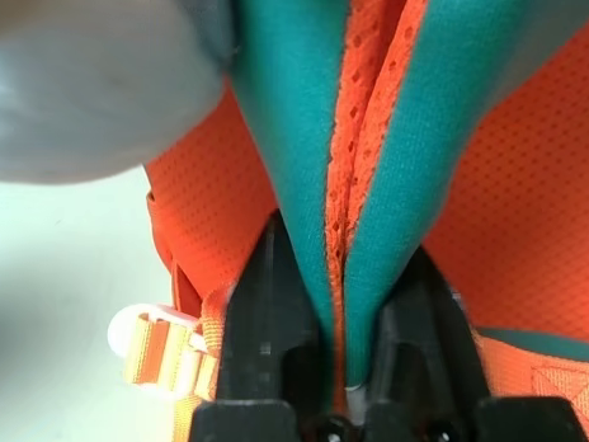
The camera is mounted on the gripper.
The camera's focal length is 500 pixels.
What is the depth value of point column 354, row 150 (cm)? approx. 8.2 cm
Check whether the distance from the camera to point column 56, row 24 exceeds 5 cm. yep
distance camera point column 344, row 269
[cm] approx. 9.0 cm
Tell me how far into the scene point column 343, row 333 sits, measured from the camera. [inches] approx. 3.6 in
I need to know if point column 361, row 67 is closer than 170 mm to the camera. yep
